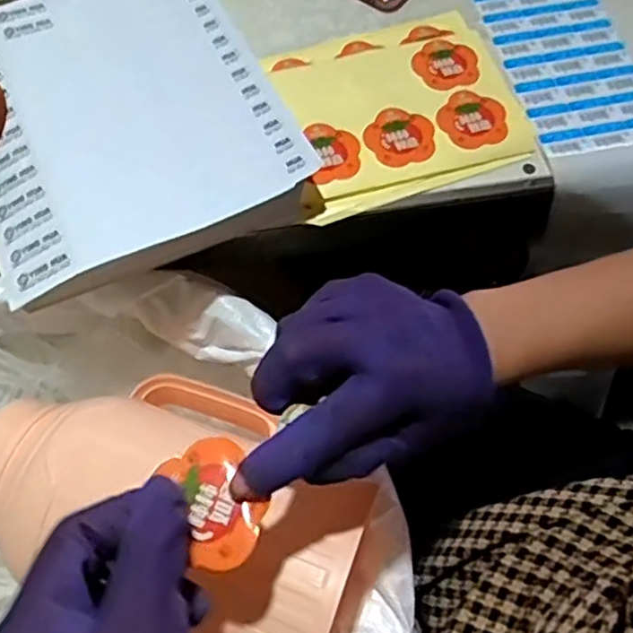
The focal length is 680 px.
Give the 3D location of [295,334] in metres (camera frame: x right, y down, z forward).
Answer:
(-0.010, 0.008, 0.322)

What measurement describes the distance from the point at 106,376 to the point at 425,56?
1.212 ft

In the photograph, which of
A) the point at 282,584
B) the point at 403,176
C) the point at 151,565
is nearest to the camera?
the point at 151,565

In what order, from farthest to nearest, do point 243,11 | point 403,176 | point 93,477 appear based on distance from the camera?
point 243,11, point 403,176, point 93,477

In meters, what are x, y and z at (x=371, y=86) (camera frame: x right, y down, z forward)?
(0.044, -0.182, 0.516)

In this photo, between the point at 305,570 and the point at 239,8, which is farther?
the point at 239,8

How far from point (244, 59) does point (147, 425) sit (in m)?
0.273

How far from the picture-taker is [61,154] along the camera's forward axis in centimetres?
46.0

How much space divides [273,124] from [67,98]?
0.152m

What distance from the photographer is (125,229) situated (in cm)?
44.3

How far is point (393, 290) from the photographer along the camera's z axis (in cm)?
36.2

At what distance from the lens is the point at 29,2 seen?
0.517 metres

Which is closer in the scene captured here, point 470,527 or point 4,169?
point 4,169

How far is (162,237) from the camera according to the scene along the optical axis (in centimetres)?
44.0

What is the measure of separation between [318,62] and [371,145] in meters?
0.090

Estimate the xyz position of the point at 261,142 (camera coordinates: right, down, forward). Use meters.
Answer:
(-0.039, -0.125, 0.472)

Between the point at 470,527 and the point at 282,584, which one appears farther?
the point at 470,527

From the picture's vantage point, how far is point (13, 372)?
52.3 centimetres

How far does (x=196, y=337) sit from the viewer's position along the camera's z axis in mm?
519

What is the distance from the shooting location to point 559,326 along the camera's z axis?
0.386m

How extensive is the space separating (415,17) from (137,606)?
1.600 feet

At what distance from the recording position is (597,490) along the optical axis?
0.458 metres

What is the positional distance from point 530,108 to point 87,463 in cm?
41.3
